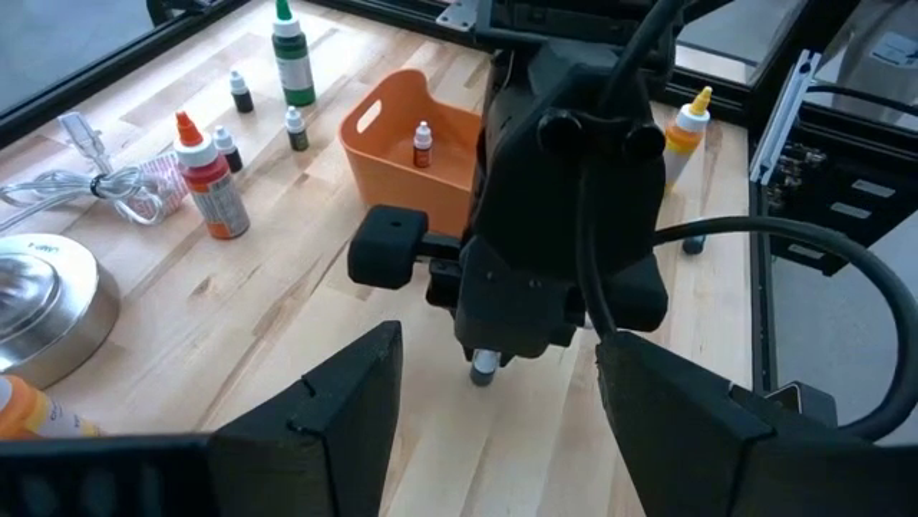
- Suppose the yellow bottle located at (686, 127) is centered in the frame; which way should the camera turn to center the red cap located at (190, 135) instead, left or right?
- Left.
- Would the yellow bottle located at (686, 127) have to shift right in the image to move horizontally toward the red cap located at (190, 135)?
- No.
